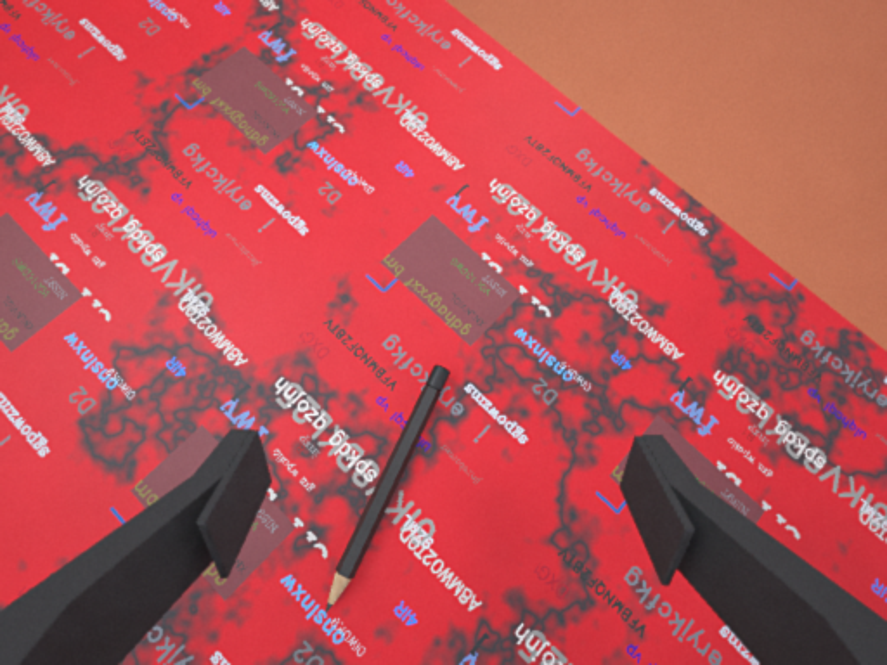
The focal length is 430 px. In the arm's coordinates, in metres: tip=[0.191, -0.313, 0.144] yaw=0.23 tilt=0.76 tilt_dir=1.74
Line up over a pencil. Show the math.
Pencil: pixel (387, 482)
Where the gripper would land if it went straight down: (434, 449)
Error right in the picture ~ -0.024 m
Error up in the picture ~ -0.016 m
Picture right, in the arm's axes = (cos(yaw), sin(yaw)) = (cos(0.23), sin(0.23)) = (0.974, 0.228)
Picture up, in the arm's axes = (-sin(yaw), cos(yaw)) = (-0.228, 0.974)
Move = error right * picture right + error up * picture up = -0.024 * (0.974, 0.228) + (-0.016) * (-0.228, 0.974) = (-0.020, -0.021) m
Goal = tip + move = (0.191, -0.313) + (-0.020, -0.021) = (0.171, -0.334) m
Length of the move = sqrt((-0.020)**2 + (-0.021)**2) = 0.029 m
Lined up to begin with (within 0.02 m)? 0.029 >= 0.02, so no
